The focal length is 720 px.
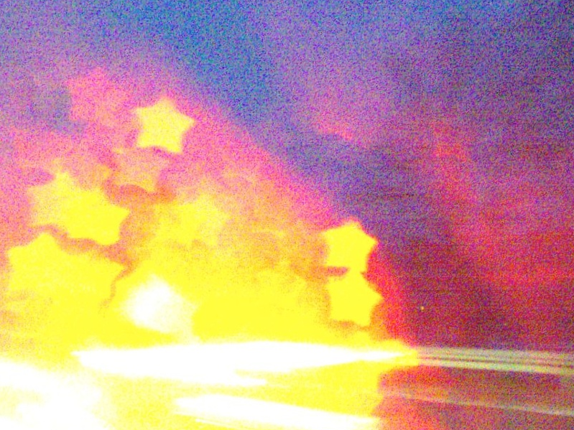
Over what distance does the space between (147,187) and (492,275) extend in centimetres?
4377

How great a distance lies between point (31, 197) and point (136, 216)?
36.7 ft

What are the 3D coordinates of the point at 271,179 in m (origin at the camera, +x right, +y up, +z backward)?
(-0.71, 1.89, -41.09)

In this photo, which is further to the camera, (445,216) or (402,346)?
(445,216)

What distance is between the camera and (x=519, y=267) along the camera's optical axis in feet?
87.1

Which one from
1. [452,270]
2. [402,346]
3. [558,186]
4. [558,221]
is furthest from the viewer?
[452,270]

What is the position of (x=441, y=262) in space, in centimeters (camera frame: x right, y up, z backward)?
(670, -198, -3036)

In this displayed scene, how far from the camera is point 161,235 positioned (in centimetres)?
6745

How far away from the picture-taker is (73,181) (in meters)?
64.6

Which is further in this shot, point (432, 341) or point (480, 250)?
point (480, 250)

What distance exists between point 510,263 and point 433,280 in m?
7.51

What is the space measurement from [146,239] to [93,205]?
21.2ft

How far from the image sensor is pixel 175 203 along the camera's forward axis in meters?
65.8

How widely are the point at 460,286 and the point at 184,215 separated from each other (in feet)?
125

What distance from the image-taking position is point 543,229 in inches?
1008

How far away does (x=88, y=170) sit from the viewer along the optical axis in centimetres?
6319

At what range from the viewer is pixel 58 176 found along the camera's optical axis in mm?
53957

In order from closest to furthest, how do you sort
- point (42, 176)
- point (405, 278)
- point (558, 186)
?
point (558, 186) → point (405, 278) → point (42, 176)

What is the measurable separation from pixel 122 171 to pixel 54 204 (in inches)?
453

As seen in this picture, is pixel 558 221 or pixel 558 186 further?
pixel 558 186

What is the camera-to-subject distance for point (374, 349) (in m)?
3.58

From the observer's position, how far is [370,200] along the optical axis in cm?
3223

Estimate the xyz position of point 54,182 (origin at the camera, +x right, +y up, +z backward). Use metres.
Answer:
(-16.17, 2.02, -54.15)
